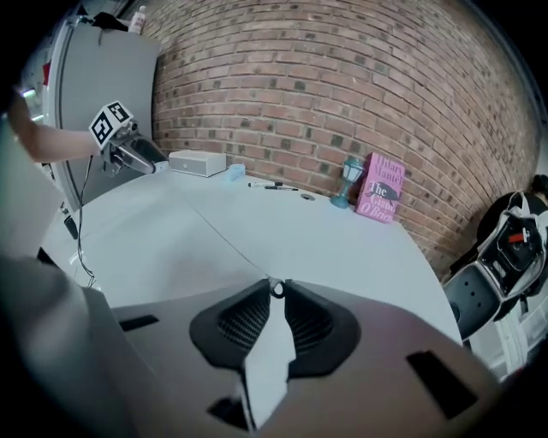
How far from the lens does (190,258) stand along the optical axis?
0.194 meters

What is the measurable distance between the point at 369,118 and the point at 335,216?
405 mm

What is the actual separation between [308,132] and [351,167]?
213 mm

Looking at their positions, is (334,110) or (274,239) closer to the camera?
(274,239)

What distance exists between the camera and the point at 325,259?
0.248 metres

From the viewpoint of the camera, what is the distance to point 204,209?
12.35 inches

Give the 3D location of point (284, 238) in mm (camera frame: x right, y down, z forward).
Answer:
(16, 44, 281)

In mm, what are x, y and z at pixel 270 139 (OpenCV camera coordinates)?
(-30, -328, 485)

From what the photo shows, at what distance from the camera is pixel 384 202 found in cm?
41.4

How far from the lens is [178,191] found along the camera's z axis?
36.8cm

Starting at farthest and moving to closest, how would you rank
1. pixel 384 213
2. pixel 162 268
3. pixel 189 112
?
pixel 189 112, pixel 384 213, pixel 162 268

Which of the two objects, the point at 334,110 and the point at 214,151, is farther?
the point at 214,151

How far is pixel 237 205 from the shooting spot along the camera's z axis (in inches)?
13.98

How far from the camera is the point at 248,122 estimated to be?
1.520ft

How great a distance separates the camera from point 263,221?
0.318m

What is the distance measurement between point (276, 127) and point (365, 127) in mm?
347

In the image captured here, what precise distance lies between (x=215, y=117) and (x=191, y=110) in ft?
0.536

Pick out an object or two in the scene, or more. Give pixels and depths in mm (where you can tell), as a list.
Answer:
- thin white tape (217, 232): 259 mm
- little metal ring (276, 289)
